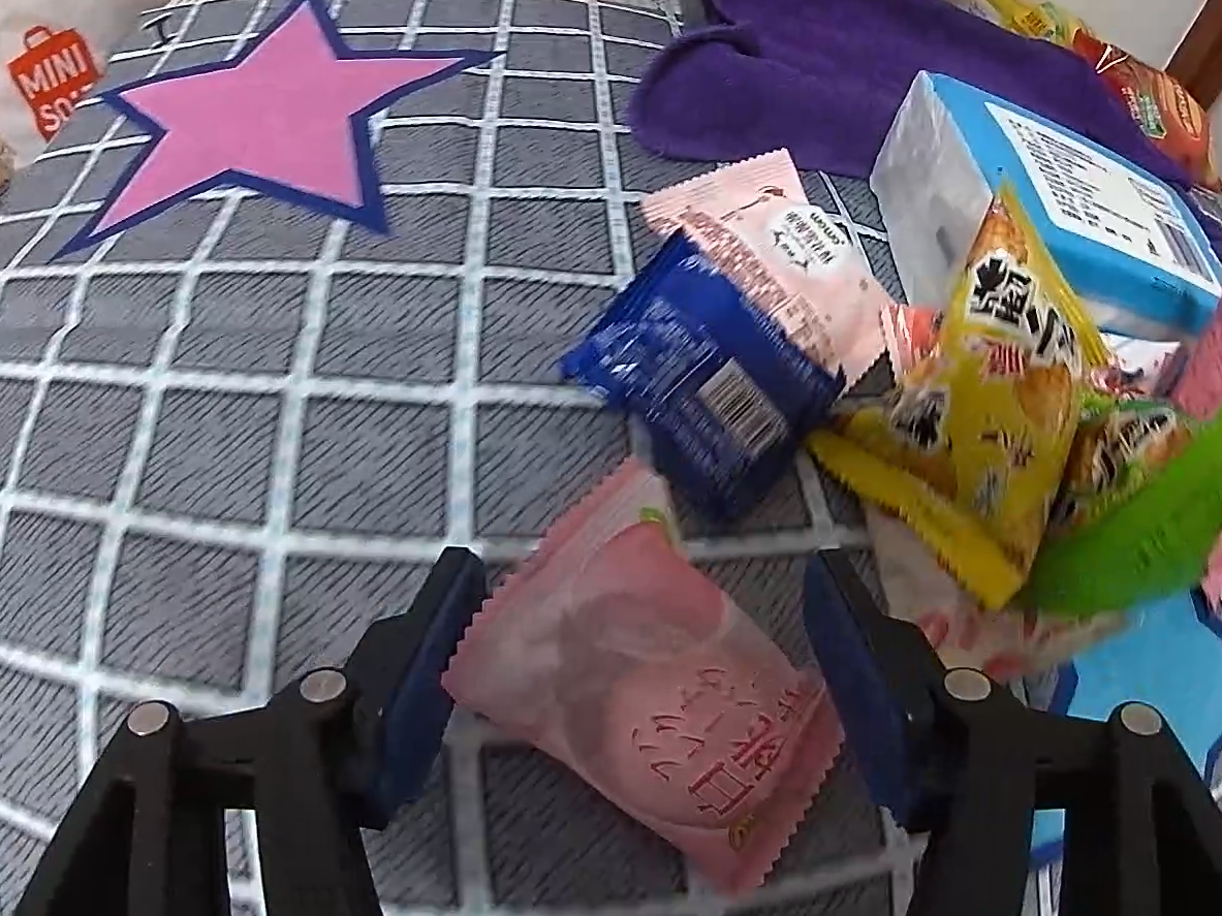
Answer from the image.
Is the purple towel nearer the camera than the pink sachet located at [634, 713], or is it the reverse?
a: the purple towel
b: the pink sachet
b: the pink sachet
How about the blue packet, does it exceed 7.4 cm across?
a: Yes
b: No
b: No
